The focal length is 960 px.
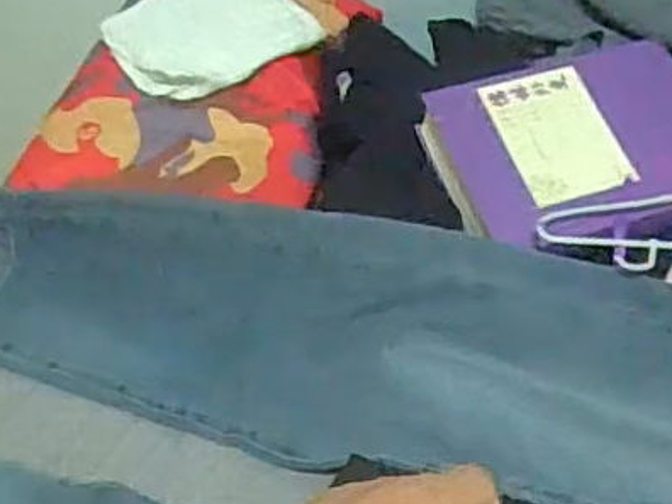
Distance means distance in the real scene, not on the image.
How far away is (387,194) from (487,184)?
6.9cm

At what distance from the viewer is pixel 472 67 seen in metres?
0.786

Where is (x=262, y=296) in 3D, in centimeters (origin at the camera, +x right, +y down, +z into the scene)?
(-5.0, 3.0, 65.0)

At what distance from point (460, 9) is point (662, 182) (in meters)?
0.265

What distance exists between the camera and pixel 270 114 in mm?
719

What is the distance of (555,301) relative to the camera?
0.590 meters

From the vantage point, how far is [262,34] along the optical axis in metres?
0.754

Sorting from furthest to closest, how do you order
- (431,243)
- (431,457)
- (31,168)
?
(31,168)
(431,243)
(431,457)

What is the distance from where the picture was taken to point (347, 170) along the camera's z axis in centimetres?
68.8

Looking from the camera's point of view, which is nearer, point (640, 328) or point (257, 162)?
point (640, 328)

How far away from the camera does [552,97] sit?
67.8 centimetres

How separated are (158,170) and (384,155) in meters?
0.163

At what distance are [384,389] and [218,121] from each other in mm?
248

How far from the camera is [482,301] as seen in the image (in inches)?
23.60

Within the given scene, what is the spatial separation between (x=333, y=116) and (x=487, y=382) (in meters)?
0.257

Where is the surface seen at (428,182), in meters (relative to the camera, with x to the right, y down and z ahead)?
(0.064, -0.048, 0.671)

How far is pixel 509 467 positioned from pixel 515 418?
3.2cm

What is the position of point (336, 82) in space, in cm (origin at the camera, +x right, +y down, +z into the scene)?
(0.1, -13.4, 76.3)

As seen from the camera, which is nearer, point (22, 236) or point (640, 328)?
point (640, 328)

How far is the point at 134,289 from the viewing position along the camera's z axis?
67.3 centimetres

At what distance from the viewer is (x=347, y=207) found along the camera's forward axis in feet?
2.165

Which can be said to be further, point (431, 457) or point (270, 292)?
point (270, 292)

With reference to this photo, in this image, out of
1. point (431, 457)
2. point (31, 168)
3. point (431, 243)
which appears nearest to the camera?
point (431, 457)
